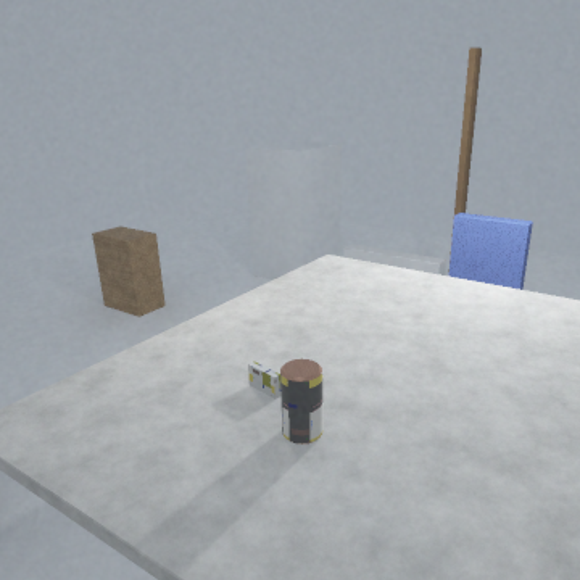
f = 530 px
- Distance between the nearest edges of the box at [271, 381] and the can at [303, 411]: 3.2 inches
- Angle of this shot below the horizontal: 21 degrees
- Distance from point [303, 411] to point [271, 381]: 6.1 inches
